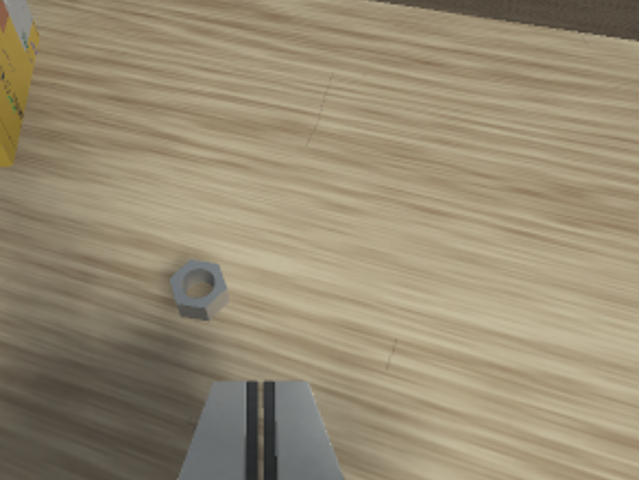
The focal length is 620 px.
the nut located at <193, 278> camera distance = 0.195 m
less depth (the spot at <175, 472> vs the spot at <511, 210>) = the spot at <175, 472>
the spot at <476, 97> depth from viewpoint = 0.252 m
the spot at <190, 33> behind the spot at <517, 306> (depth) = 0.076 m
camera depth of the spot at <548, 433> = 0.176 m
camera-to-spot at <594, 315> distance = 0.197 m
